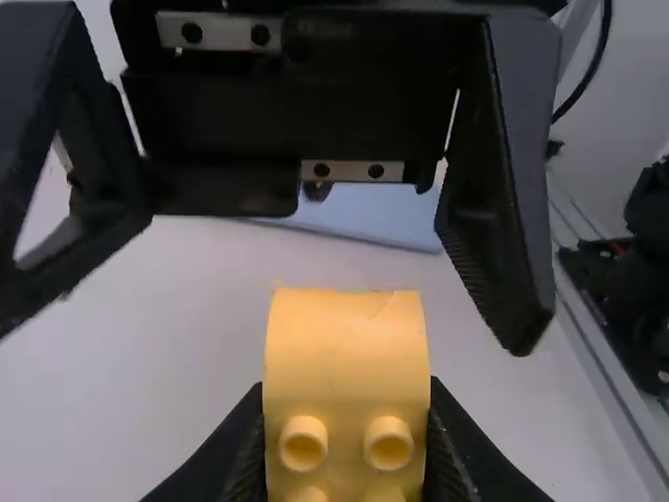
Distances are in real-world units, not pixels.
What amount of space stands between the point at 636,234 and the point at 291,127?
0.376 meters

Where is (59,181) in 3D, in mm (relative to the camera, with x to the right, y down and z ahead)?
(-347, -90, 493)

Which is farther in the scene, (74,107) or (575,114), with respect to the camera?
(575,114)

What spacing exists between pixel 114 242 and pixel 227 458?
78 mm

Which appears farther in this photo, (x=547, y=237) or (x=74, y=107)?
(x=74, y=107)

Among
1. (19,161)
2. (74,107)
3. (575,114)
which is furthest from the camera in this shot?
(575,114)

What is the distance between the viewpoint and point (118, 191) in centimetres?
11.9

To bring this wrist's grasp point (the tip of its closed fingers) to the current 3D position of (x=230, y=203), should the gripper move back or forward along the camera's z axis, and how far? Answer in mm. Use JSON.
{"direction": "forward", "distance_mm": 45}

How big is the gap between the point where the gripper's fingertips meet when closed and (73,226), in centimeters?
8.3

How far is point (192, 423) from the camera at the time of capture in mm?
292

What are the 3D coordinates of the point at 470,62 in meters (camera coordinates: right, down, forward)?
(0.034, -0.051, 0.108)

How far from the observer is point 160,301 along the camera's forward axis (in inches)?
14.81

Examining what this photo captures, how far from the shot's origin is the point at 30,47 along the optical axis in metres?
0.086

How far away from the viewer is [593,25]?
682mm

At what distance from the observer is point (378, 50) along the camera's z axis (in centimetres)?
11.0

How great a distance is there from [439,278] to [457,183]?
0.380m

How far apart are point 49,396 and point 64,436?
0.036 m

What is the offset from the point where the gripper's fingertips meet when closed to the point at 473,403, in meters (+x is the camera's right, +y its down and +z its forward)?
(0.112, 0.094, 0.259)

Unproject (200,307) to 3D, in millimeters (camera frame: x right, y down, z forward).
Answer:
(-134, 49, 380)

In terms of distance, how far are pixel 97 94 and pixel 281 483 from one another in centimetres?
10.3

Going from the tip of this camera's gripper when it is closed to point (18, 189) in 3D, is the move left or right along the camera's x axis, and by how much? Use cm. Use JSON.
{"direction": "left", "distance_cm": 6.0}

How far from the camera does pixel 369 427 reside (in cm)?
7.6

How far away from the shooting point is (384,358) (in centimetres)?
7.7

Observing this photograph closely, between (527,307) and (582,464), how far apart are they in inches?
13.29

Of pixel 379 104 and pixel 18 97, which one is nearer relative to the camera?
pixel 18 97

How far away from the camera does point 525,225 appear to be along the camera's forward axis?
0.077m

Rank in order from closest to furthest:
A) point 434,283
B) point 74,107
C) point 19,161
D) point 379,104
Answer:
point 19,161, point 74,107, point 379,104, point 434,283
